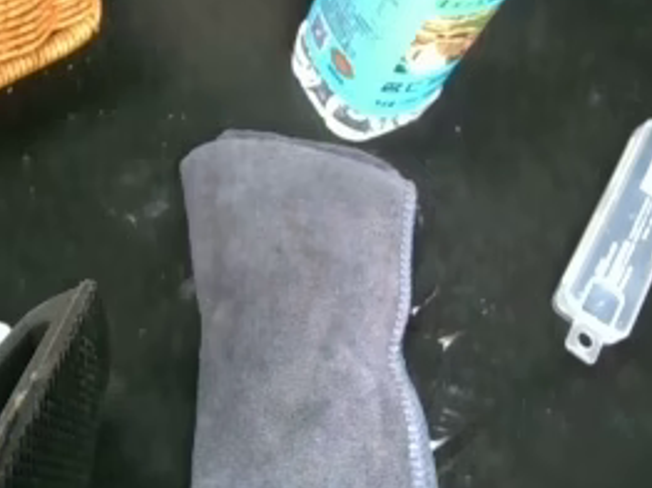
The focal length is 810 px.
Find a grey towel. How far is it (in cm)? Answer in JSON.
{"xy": [314, 486], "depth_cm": 27.6}
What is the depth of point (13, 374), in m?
0.094
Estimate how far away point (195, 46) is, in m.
0.350
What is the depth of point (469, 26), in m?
0.305
